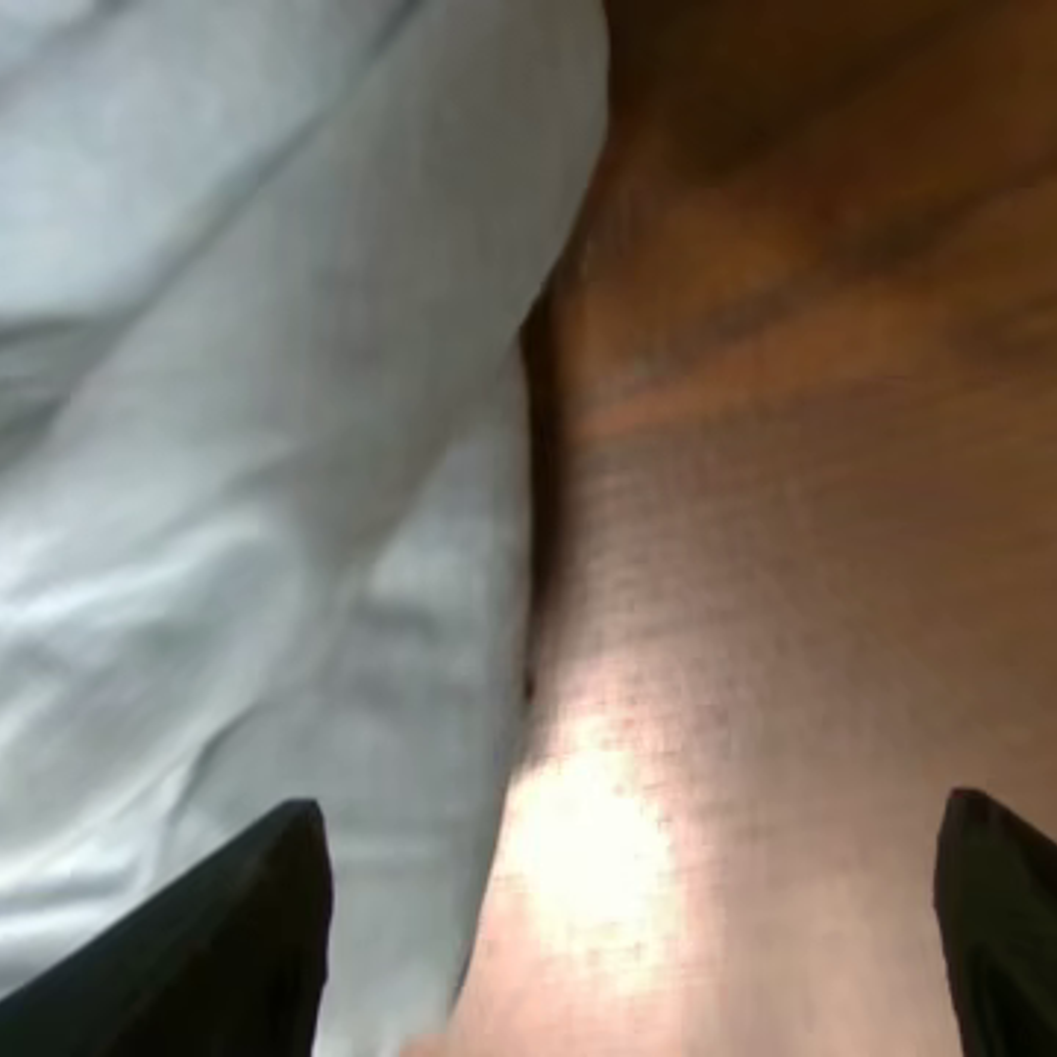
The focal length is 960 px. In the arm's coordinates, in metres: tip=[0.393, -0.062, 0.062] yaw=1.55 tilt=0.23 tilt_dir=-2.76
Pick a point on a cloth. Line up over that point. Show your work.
Cloth: pixel (127, 245)
Spot straight below the gripper: (665, 638)
Offset right in the picture: about -0.092 m
Offset up in the picture: about 0.066 m
Picture right, in the arm's axes = (cos(yaw), sin(yaw)) = (cos(1.55), sin(1.55)) = (0.021, 1.000)
Picture up, in the arm's axes = (-sin(yaw), cos(yaw)) = (-1.000, 0.021)
Move = offset right * picture right + offset up * picture up = -0.092 * (0.021, 1.000) + 0.066 * (-1.000, 0.021) = (-0.068, -0.091) m
New position = tip + move = (0.393, -0.062) + (-0.068, -0.091) = (0.325, -0.153) m
Distance to move = sqrt((-0.068)^2 + (-0.091)^2) = 0.114 m
Lined up already (within 0.02 m)? 0.114 >= 0.02, so no
